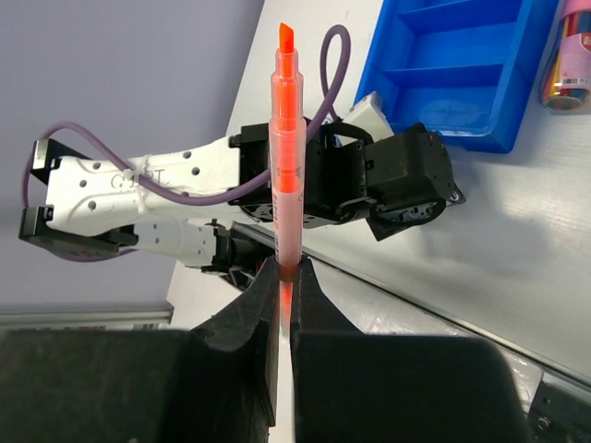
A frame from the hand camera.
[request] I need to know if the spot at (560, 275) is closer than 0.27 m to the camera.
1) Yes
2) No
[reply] 2) No
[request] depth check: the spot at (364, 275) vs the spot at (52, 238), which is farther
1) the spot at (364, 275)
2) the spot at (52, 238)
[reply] 1) the spot at (364, 275)
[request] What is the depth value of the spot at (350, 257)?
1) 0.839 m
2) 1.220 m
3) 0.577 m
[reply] 3) 0.577 m
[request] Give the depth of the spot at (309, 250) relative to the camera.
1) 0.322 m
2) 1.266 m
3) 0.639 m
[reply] 3) 0.639 m
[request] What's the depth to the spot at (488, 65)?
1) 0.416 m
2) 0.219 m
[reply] 1) 0.416 m
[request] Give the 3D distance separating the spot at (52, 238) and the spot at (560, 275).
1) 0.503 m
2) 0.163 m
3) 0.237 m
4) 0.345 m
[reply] 1) 0.503 m
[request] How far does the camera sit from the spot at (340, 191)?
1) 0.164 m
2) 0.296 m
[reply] 2) 0.296 m
